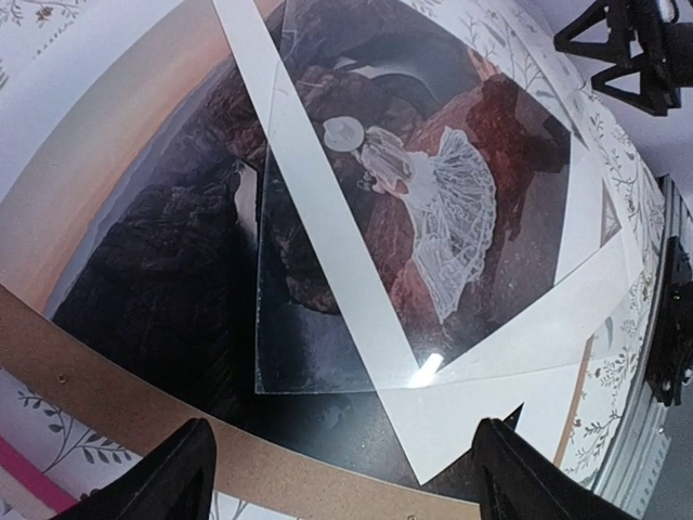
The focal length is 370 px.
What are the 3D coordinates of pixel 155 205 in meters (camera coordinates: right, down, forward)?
(-0.082, -0.022, 0.146)

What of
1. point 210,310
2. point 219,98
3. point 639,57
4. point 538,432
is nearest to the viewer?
point 210,310

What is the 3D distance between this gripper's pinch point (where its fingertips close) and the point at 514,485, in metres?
0.047

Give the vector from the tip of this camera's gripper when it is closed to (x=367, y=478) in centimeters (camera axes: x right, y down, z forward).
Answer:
(1.1, 5.3, 5.8)

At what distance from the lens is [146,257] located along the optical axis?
0.140 m

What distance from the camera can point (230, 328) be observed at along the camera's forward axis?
14.6 centimetres

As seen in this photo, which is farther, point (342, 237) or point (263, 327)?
point (342, 237)

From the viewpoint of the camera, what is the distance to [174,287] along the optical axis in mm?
142

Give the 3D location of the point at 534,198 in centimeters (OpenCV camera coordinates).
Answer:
(13.2, -3.9, 23.1)

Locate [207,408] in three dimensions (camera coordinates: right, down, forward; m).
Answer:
(-0.056, 0.063, 0.136)

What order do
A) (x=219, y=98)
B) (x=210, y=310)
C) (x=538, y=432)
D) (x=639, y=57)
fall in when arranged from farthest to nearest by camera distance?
1. (x=639, y=57)
2. (x=538, y=432)
3. (x=219, y=98)
4. (x=210, y=310)

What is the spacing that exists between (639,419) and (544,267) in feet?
0.655

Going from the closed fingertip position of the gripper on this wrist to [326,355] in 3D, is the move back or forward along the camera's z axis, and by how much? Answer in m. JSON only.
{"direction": "forward", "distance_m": 0.064}

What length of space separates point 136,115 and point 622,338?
375 millimetres

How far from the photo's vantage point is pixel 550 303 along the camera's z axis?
215 millimetres

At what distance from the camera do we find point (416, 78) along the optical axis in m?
0.218

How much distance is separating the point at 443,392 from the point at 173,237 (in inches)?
5.82

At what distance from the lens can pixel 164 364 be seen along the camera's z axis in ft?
0.439

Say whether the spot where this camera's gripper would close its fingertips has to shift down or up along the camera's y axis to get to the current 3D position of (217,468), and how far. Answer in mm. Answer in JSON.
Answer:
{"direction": "down", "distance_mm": 39}

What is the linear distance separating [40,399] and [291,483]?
0.384ft

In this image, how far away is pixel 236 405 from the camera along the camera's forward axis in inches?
5.51

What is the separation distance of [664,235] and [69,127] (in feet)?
1.783

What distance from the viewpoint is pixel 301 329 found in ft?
0.515

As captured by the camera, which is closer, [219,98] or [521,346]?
[219,98]

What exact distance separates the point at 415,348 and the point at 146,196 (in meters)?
0.143

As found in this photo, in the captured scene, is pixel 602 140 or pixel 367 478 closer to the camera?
pixel 367 478

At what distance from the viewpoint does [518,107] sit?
25.2cm
